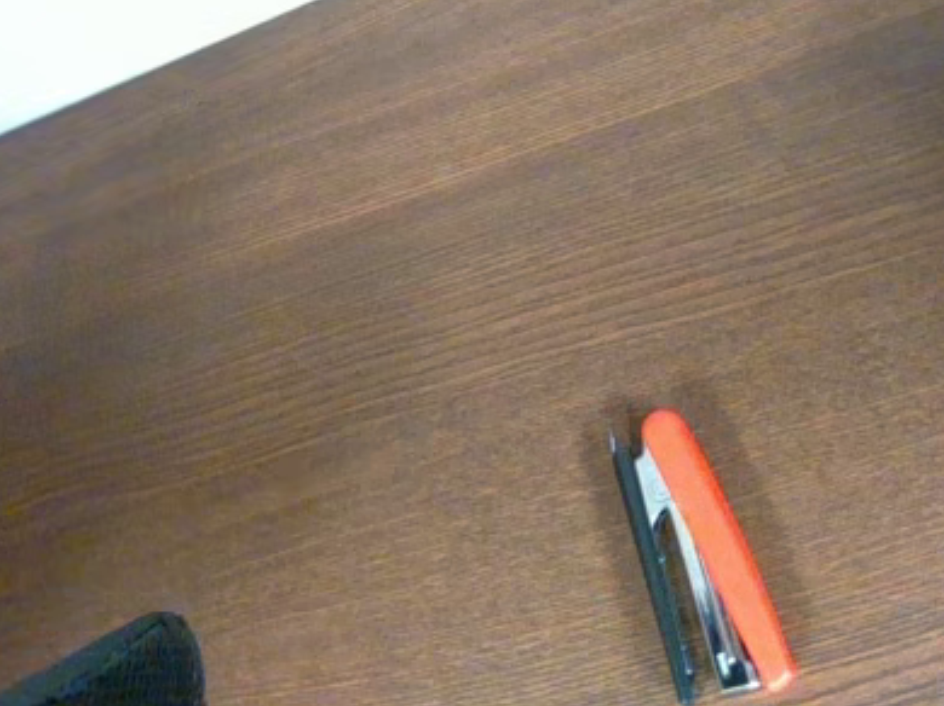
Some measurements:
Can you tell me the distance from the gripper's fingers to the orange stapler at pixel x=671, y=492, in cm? Around 18.8 cm to the orange stapler.
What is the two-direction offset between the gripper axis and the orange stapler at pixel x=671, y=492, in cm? Go 3.0 cm to the right and 8.9 cm down.
